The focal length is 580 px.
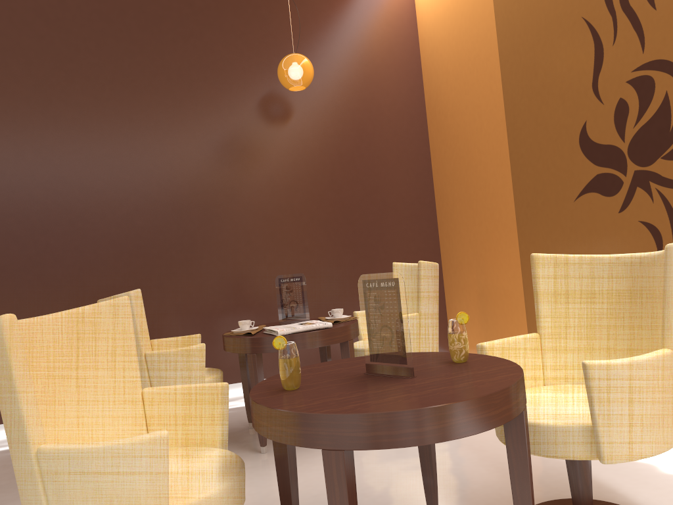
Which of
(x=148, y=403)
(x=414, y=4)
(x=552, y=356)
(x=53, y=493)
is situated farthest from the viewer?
(x=414, y=4)

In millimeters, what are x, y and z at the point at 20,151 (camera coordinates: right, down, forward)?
(-2467, -787, 4544)

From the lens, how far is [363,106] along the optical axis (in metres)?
5.44

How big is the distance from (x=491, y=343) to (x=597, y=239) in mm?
1207

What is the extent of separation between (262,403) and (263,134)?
3865mm

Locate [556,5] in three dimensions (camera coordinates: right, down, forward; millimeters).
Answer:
(1266, -1417, 3346)

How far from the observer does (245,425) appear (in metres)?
4.05

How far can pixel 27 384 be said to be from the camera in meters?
1.49

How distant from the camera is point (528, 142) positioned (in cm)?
380

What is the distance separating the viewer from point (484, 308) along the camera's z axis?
185 inches

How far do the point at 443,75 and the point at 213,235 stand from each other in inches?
95.7

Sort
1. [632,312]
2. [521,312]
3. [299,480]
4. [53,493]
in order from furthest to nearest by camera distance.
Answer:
[521,312] > [299,480] > [632,312] > [53,493]

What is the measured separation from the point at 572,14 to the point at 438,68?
201 centimetres

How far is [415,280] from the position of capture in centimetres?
438

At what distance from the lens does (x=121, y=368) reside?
208cm

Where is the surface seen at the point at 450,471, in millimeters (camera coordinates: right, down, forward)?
(552, 1060, 2819)

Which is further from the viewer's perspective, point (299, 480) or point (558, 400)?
point (299, 480)

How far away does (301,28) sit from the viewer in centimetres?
535

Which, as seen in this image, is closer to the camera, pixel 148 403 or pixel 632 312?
pixel 148 403

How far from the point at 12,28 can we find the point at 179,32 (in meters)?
1.28

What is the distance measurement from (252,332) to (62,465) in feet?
6.62

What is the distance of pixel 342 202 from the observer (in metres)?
5.37
